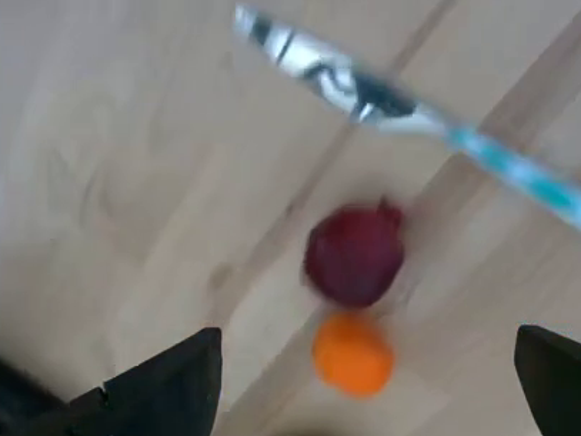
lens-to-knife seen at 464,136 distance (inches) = 8.5
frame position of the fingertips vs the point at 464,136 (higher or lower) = lower
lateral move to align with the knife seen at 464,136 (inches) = right by 2.1
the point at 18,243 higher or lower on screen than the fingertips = higher
